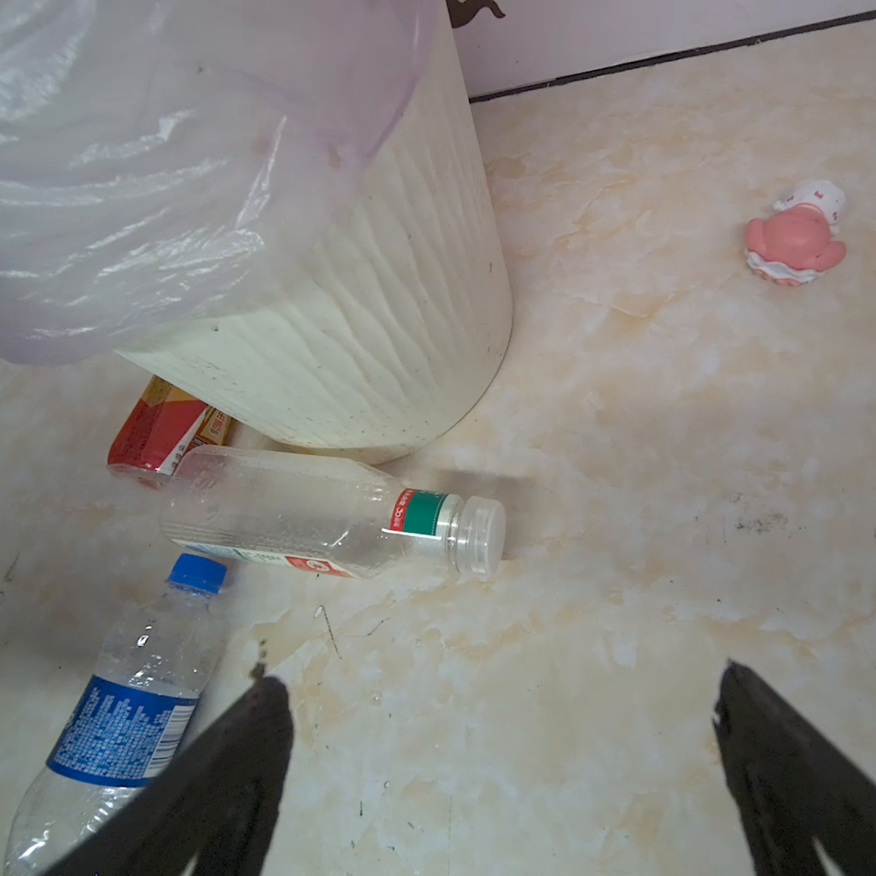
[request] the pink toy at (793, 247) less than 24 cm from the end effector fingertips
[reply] no
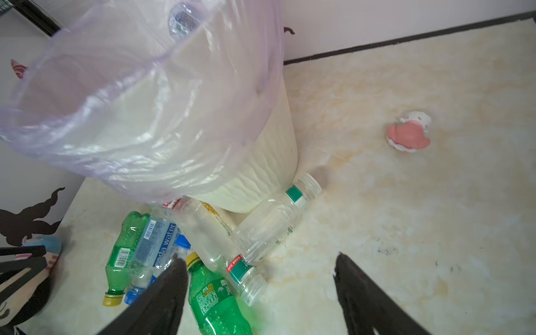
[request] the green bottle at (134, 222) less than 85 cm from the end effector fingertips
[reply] yes
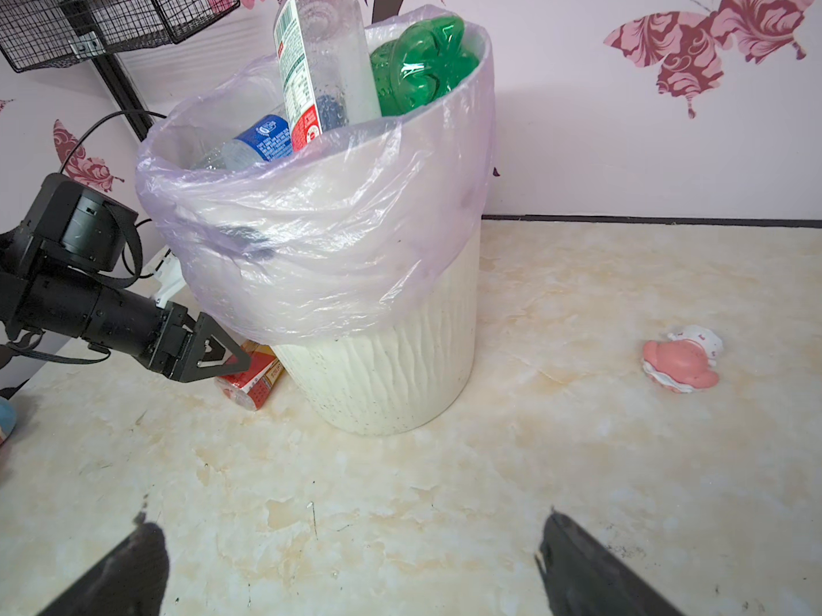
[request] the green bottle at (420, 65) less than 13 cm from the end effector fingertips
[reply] no
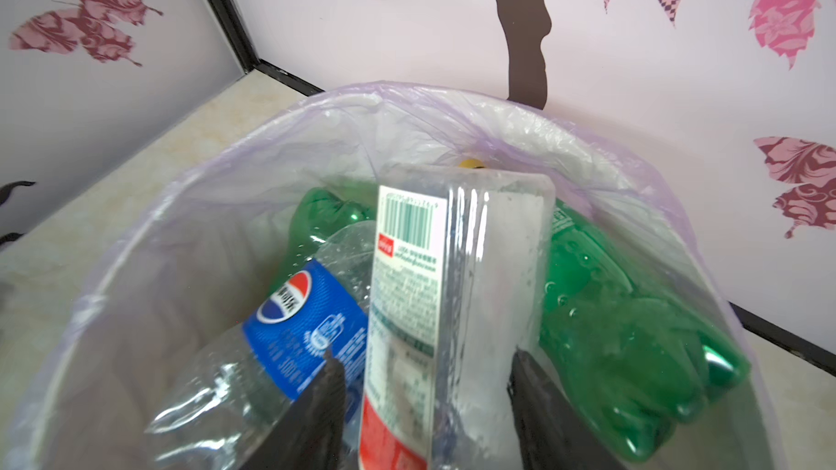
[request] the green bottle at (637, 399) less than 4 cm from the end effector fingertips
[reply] no
